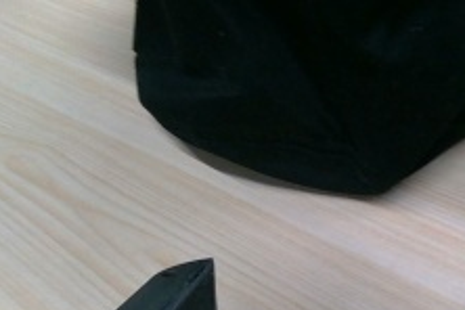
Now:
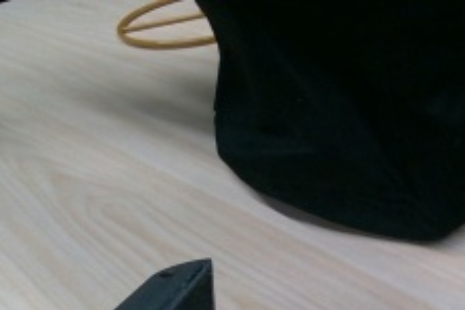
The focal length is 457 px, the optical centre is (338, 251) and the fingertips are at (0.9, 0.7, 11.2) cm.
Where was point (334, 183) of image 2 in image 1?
[264, 131]
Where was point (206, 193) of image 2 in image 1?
[127, 144]
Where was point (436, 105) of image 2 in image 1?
[373, 42]
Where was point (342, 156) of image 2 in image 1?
[272, 100]
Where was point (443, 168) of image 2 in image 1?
[381, 116]
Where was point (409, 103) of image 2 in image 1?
[343, 41]
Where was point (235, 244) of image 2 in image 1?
[160, 200]
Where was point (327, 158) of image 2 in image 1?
[256, 102]
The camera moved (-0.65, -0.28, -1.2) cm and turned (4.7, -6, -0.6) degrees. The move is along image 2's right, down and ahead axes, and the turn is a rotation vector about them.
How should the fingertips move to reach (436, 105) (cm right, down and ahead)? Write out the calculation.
In image 1: (373, 42)
Lens distortion: small, but there's too little parallax to triangulate reliably
Estimated depth ≈ 15.7 cm
Right of the camera = (x - centre x) · depth / focal length = (436 - 338) · 15.7 / 457 = 3.4 cm
Down from the camera = (y - centre y) · depth / focal length = (105 - 251) · 15.7 / 457 = -5.0 cm
Offset = (right, down, depth) - fingertips = (3.4, -5.0, 15.7) - (0.9, 0.7, 11.2) = (2.5, -5.7, 4.5) cm
Between the fingers? no
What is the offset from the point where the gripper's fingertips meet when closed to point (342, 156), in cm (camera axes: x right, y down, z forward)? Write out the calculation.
In image 1: (272, 100)
Lens distortion: small
With the camera's turn undone = (272, 100) rotated by (-4.7, 6, 0.6) degrees = (323, 141)
Parallax in x = 323 - 342 = -19 px
Pixels from centre = 323 - 338 = -15 px
Depth = (focal length · move right - pixels from centre · move ahead) / parallax = (457 · (-0.65) - (-15) · (-1.2)) / (-19) = (-297.05 - 18) / (-19) = -315.05 / (-19) = 16.6 cm
Right of the camera = (x - centre x) · depth / focal length = (342 - 338) · 16.6 / 457 = 0.1 cm
Down from the camera = (y - centre y) · depth / focal length = (156 - 251) · 16.6 / 457 = -3.5 cm
Offset = (right, down, depth) - fingertips = (0.1, -3.5, 16.6) - (0.9, 0.7, 11.2) = (-0.8, -4.2, 5.4) cm
Between the fingers? no
